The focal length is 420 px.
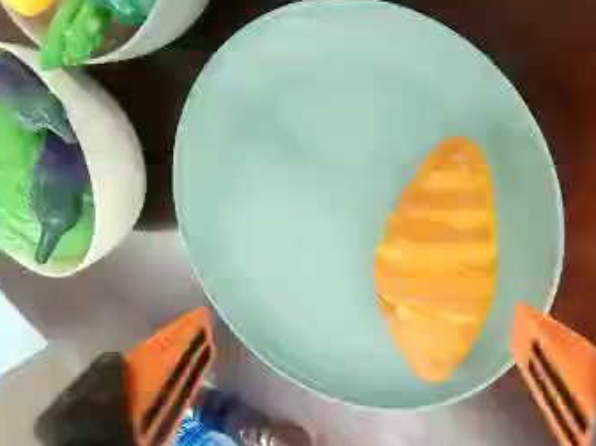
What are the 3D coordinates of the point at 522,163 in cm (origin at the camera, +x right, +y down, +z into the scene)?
(10.9, -2.9, 19.3)

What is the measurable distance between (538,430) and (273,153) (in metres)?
0.243

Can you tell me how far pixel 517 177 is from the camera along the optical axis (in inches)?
7.78

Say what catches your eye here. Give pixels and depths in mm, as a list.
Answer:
- green plate (266, 211): 296 mm
- croissant (443, 259): 202 mm

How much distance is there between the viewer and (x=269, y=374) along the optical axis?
350mm

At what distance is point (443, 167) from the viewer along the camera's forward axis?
0.657 feet

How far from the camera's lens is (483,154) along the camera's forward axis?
0.678 ft

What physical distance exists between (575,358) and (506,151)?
0.406 ft

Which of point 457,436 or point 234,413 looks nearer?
point 457,436

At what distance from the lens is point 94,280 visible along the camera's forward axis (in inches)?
17.24

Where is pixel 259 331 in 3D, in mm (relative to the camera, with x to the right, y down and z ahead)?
(-28, 81, 322)

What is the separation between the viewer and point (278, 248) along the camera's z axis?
0.982 ft

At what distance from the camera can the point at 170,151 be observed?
336 millimetres

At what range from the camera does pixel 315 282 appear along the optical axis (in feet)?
0.955

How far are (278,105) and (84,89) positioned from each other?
0.129 metres

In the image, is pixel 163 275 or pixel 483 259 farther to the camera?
pixel 163 275

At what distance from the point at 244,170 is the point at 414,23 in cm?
14.3

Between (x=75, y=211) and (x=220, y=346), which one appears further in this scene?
(x=220, y=346)
